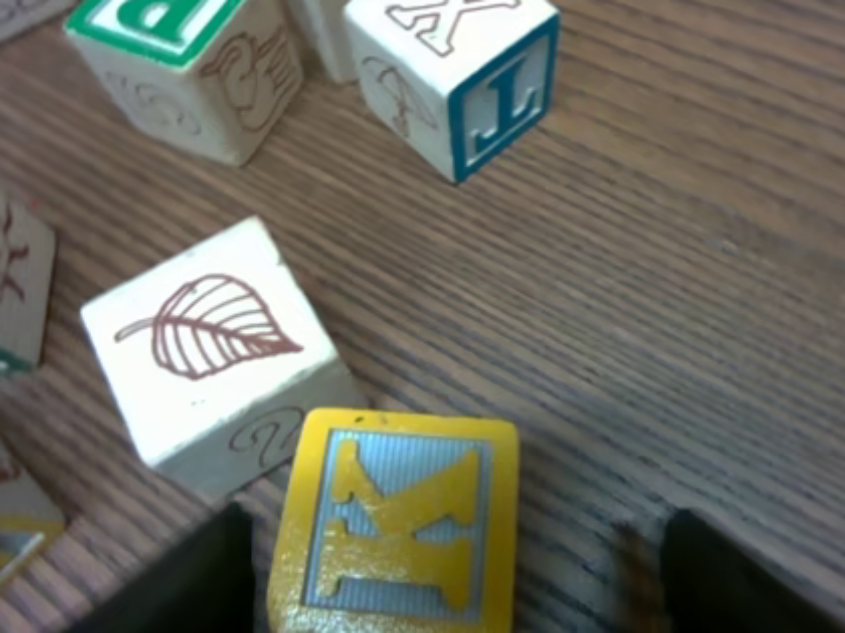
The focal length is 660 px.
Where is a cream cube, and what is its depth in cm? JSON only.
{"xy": [224, 364], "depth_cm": 9.1}
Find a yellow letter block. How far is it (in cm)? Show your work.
Location: (393, 567)
Edge pixels: (283, 523), (514, 541)
Span in pixels = sqrt((514 - 283)**2 + (541 - 523)**2) = 232 px
Actual span ~ 2.9 cm
Depth = focal length * actual span / span in pixels = 660 * 2.9 / 232 = 8.2 cm
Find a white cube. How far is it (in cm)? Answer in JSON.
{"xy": [455, 29], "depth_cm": 11.6}
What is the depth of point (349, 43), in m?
0.14
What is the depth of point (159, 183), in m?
0.14
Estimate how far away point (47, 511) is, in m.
0.11
